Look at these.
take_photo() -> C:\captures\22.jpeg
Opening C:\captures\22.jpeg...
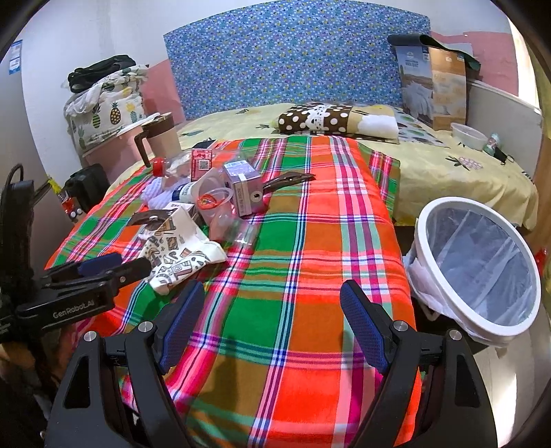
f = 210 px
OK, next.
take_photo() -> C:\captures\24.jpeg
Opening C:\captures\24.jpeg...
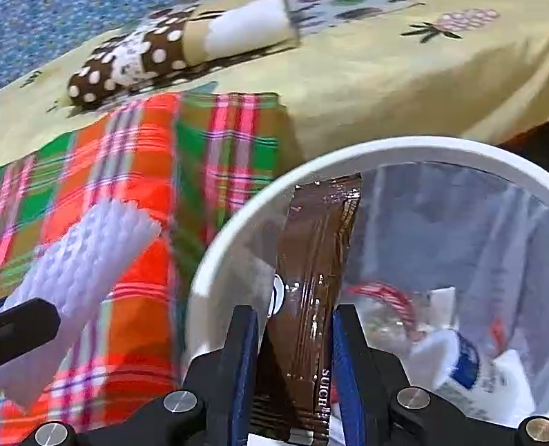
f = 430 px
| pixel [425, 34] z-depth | 62.5 cm |
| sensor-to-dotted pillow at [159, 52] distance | 73.4 cm |
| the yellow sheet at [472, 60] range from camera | 55.6 cm |
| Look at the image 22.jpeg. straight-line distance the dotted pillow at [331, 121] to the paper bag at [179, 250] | 71.2 cm |
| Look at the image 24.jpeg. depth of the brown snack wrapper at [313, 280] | 12.2 cm |
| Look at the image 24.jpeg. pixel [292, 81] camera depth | 61.3 cm |
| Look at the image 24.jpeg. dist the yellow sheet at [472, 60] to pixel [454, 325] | 42.5 cm |
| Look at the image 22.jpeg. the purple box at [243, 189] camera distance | 24.7 cm |
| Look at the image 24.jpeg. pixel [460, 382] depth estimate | 19.6 cm |
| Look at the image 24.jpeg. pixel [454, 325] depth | 33.1 cm |
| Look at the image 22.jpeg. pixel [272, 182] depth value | 31.0 cm |
